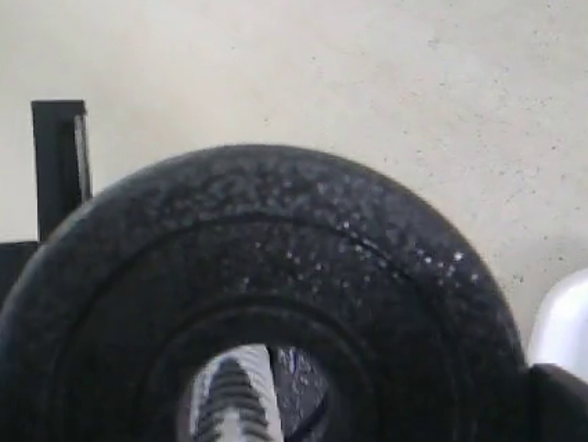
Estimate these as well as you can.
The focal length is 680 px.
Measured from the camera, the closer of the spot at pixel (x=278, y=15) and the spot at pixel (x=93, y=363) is the spot at pixel (x=93, y=363).
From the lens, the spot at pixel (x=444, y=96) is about 16.5 inches away.
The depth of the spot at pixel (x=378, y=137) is 17.2 inches.
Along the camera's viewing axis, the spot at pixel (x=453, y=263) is 4.0 inches out.
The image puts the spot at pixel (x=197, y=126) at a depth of 20.8 inches.
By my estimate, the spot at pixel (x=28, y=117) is 26.0 inches from the camera.
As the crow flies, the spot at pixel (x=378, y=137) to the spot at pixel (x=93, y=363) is 14.0 inches.
